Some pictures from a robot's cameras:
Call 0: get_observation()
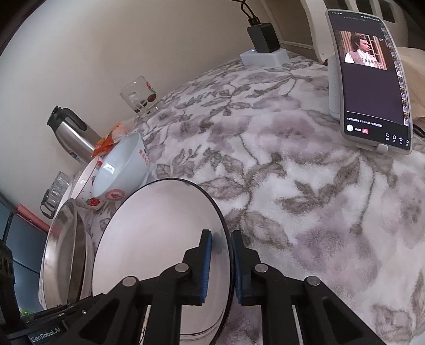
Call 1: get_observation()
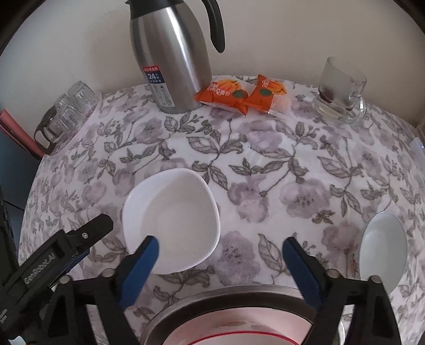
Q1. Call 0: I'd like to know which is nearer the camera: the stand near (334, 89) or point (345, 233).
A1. Point (345, 233)

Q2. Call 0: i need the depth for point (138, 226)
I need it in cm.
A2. 17.5 cm

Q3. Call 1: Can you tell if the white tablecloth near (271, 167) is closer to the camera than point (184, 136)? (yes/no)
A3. Yes

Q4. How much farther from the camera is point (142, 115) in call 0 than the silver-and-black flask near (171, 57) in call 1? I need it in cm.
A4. 21.3 cm

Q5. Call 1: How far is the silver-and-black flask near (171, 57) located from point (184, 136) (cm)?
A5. 14.0 cm

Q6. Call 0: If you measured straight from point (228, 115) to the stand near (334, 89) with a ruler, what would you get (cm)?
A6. 14.8 cm

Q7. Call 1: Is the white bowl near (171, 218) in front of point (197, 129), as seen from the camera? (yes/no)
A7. Yes

